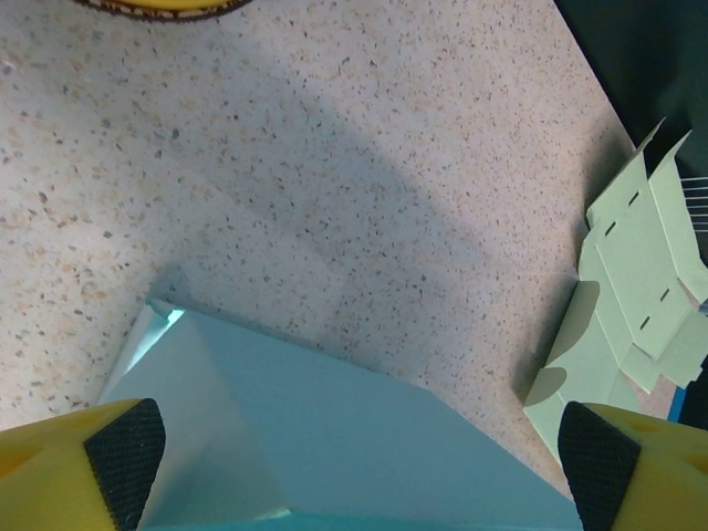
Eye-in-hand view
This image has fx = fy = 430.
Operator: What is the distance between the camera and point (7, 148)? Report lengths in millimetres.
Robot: 156 millimetres.
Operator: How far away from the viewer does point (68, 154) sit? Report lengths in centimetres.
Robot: 16.7 centimetres.
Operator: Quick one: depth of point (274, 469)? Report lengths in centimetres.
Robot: 8.8 centimetres.
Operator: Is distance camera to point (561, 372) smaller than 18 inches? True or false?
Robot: True.
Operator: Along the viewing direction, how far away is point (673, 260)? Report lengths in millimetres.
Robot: 489 millimetres.
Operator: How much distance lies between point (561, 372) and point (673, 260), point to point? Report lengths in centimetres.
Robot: 27.7 centimetres.
